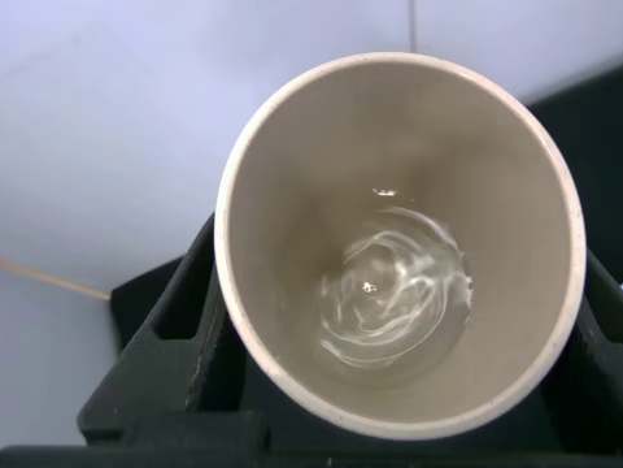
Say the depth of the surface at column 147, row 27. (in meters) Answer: about 0.283 m
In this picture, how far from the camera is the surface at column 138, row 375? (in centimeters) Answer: about 7.3 cm
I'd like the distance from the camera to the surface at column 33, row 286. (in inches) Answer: about 16.0 in
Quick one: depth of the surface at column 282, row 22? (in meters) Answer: about 0.312 m
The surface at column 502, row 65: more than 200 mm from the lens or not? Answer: yep
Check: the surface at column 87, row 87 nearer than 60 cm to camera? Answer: yep
